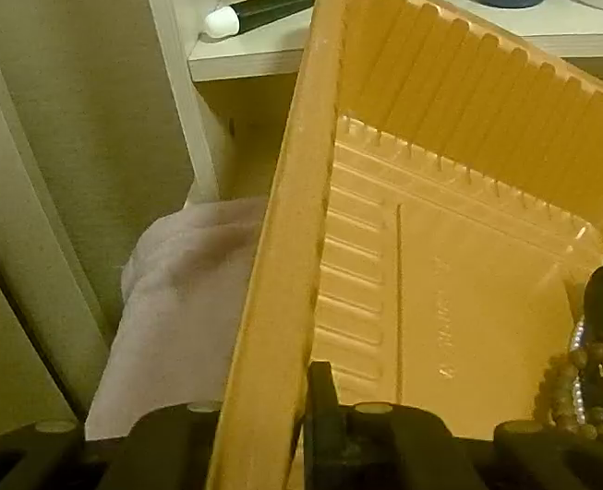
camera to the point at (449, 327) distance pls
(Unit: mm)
232 millimeters
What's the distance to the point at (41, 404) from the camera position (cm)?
52.5 centimeters
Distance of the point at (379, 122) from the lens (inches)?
11.7 inches
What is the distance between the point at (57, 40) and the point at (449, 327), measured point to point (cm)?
31.0 centimeters
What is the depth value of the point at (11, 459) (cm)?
7.8 centimeters
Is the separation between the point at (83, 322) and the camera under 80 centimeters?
Yes
